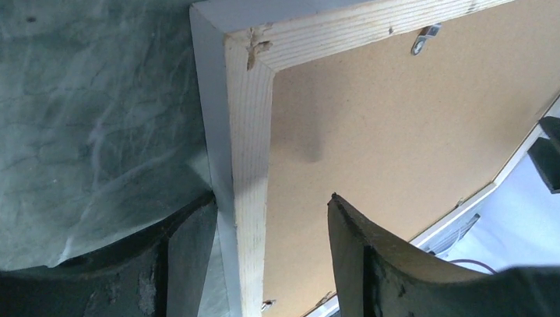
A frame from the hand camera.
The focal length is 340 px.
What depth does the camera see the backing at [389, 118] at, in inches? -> 7
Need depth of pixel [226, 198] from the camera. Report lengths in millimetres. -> 135
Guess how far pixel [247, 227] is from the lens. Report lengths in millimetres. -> 145
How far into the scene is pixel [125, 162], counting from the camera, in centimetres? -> 11
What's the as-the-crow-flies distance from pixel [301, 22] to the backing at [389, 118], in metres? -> 0.11
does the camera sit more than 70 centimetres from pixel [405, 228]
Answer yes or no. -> No
